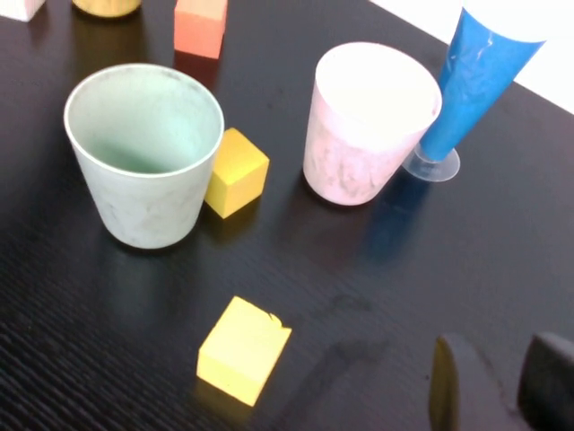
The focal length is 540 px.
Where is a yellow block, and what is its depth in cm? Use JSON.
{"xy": [243, 348], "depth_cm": 27.8}
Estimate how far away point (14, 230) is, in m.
0.337
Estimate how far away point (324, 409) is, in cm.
31.1
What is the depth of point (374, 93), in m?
0.389
